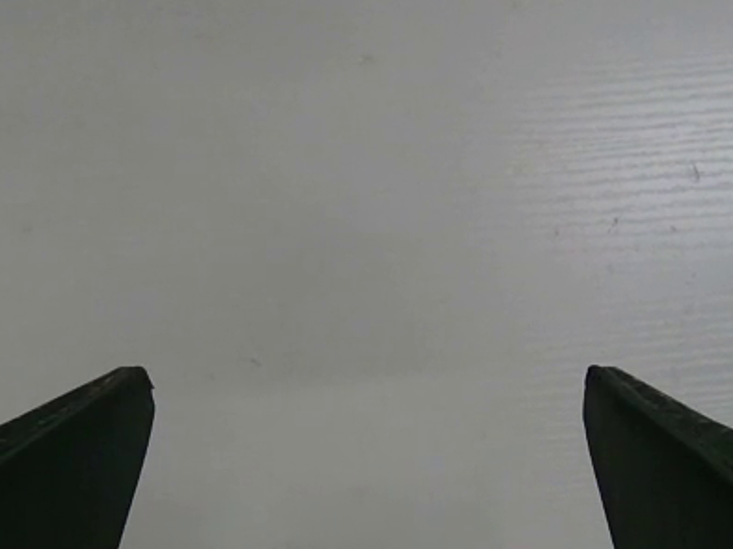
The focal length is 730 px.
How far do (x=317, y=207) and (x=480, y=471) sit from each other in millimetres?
119

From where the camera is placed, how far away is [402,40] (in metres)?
0.292

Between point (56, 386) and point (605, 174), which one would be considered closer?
point (605, 174)

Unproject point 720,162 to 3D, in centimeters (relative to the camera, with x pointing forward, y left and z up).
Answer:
(26.6, -13.1, 4.1)

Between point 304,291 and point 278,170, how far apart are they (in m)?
0.050

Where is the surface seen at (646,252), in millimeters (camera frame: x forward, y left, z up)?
(266, -104, 8)

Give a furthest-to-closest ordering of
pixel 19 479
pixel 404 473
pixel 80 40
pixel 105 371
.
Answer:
pixel 80 40
pixel 105 371
pixel 404 473
pixel 19 479

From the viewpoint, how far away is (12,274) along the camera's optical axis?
305mm

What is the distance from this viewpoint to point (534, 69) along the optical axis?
28.2 cm

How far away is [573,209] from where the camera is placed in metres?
0.272

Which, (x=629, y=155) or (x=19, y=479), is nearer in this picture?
(x=19, y=479)

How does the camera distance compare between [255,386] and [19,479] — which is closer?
[19,479]

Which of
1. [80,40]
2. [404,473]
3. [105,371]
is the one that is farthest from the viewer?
[80,40]

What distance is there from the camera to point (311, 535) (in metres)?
0.271

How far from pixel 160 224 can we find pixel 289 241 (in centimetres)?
5.4

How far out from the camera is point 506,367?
268mm

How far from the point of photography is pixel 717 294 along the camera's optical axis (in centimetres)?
26.0

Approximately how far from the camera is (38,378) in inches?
11.71

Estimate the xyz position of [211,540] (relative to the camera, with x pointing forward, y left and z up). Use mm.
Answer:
(277, 60, -102)

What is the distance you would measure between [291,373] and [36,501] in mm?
177

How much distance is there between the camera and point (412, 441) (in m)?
0.270

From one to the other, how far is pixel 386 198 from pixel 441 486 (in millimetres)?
111

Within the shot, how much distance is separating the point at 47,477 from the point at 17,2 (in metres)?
0.280
